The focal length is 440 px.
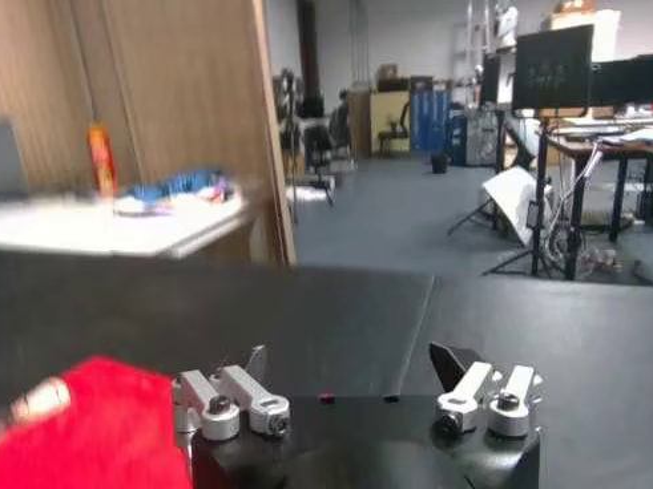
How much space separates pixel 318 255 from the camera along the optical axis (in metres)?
3.098

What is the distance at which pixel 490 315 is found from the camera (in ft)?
1.534

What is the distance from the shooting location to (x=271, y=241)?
1317 millimetres

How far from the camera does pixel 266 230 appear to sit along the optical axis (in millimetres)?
1304

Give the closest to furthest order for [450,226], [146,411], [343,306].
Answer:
[146,411], [343,306], [450,226]

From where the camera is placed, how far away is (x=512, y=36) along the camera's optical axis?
10.682 ft

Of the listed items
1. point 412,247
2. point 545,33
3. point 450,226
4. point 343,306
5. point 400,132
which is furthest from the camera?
point 400,132

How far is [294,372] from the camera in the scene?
0.398 m

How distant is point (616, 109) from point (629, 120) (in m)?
0.765

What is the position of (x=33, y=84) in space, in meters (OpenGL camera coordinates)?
(-1.157, 0.633, -1.728)

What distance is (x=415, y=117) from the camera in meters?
7.063

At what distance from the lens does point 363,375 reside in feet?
1.275

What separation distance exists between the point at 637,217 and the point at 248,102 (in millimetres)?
3146

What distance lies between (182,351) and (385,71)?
7131 millimetres

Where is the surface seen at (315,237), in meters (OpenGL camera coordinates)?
(-0.084, 0.057, -3.496)

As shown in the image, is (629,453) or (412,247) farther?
(412,247)

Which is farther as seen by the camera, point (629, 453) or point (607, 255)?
point (607, 255)

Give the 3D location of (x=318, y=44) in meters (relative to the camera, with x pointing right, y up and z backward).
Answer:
(-0.124, 3.130, -6.883)

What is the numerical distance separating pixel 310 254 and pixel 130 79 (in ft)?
6.117

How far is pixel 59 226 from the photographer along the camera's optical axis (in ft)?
3.338

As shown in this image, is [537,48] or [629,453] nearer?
[629,453]

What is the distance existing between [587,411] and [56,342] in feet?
1.705

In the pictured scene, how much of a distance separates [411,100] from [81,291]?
22.993ft
